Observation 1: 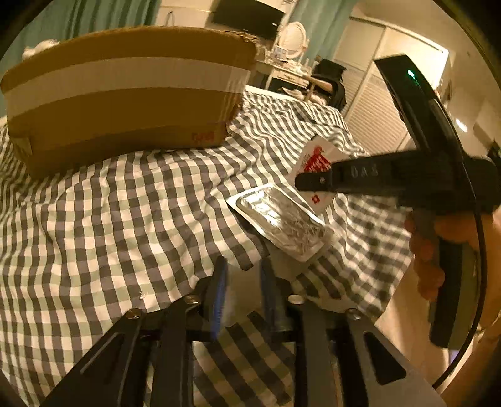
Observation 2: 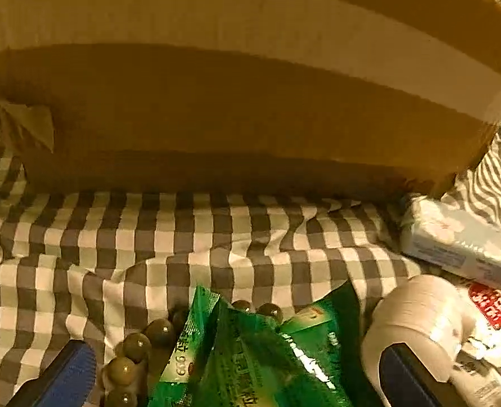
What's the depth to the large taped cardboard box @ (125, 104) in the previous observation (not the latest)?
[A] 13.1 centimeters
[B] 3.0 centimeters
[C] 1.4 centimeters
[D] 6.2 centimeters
[A]
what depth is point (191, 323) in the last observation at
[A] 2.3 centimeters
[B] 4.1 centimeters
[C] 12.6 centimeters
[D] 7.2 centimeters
[C]
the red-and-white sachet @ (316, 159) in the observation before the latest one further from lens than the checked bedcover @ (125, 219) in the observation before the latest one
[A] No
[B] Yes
[B]
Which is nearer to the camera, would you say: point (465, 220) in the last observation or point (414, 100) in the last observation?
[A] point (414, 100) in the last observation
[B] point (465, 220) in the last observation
[A]
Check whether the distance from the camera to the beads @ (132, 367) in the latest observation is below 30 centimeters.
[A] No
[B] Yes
[B]
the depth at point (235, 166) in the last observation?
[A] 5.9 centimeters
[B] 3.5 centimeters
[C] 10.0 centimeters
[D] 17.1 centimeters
[D]
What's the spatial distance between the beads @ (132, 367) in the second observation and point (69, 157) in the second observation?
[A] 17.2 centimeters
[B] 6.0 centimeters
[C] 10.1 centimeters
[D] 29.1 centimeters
[C]
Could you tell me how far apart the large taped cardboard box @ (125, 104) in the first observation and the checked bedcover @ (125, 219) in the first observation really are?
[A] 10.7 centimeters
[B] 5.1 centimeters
[A]
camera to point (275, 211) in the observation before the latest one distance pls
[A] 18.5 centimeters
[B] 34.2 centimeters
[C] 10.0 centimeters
[A]
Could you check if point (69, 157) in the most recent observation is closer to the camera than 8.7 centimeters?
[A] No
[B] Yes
[A]
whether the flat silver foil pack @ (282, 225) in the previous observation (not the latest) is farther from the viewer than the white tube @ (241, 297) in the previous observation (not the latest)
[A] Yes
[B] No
[A]
